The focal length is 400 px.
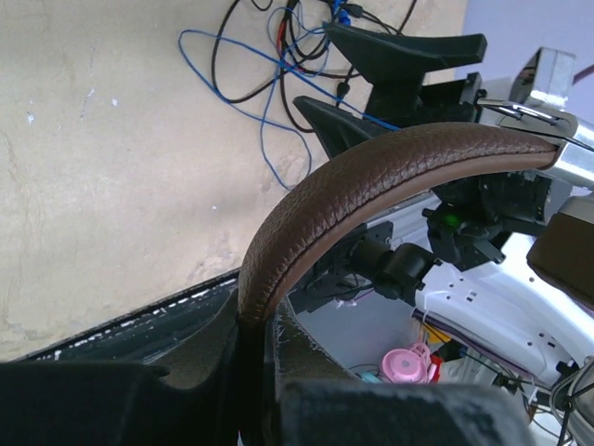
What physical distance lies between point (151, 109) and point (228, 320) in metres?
0.342

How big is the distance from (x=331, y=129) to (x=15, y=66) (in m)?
0.254

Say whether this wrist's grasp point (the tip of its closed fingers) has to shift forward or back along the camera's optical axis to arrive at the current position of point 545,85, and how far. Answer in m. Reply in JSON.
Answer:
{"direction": "forward", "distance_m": 0.110}

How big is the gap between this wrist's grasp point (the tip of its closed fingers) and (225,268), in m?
0.392

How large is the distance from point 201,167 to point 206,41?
0.132m

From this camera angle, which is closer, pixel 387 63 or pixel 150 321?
pixel 387 63

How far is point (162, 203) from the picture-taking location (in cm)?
43.4

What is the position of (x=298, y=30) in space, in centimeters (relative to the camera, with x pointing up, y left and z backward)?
(23.0, -0.1, -47.7)

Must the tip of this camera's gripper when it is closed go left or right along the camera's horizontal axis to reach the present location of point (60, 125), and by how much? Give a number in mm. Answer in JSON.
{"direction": "left", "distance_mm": 195}

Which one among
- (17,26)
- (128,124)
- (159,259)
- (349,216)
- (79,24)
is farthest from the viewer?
(159,259)

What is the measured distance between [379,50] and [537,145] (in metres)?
0.245

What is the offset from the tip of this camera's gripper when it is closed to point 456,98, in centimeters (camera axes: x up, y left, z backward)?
(12.4, -13.8, -17.1)

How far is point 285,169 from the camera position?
1.775 ft

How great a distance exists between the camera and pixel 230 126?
460 mm

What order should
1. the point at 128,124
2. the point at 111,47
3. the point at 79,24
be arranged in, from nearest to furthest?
the point at 79,24
the point at 111,47
the point at 128,124

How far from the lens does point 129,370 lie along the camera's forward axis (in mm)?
33

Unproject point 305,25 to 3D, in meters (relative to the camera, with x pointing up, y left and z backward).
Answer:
(0.238, -0.010, -0.482)

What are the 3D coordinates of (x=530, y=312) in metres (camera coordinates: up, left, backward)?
(-0.098, -0.255, -0.441)

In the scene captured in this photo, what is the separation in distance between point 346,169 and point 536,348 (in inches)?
19.76

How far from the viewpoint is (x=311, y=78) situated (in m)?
0.516

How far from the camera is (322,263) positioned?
647mm

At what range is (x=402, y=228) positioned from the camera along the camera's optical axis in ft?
2.567

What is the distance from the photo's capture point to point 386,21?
577 mm

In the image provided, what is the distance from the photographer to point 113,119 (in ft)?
1.212

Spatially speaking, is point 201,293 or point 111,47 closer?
point 111,47

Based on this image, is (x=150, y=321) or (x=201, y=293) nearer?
(x=150, y=321)

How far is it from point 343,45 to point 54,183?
0.281m
